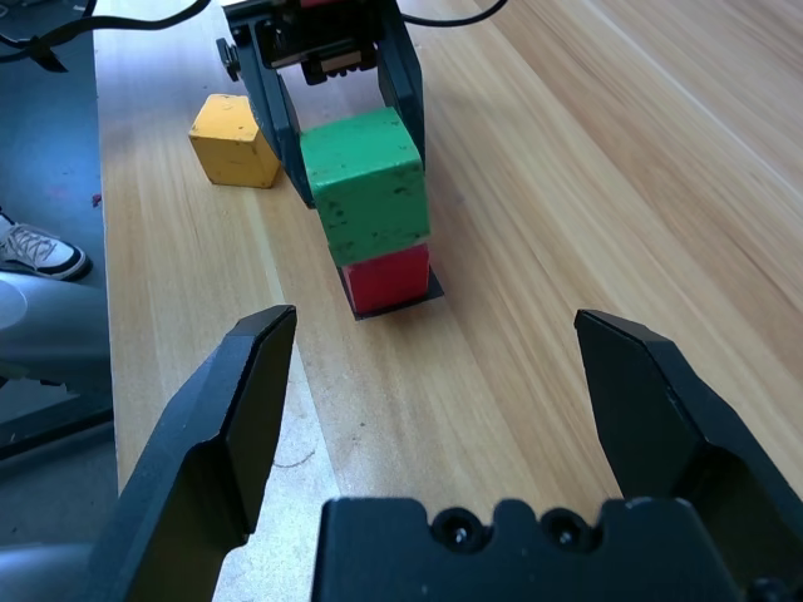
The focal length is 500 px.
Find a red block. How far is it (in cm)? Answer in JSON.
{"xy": [390, 277], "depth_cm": 23.9}
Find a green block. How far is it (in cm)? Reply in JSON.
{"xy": [365, 182], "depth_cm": 17.4}
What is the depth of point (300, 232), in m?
0.289
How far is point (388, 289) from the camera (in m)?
0.247
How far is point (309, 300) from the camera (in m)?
0.264
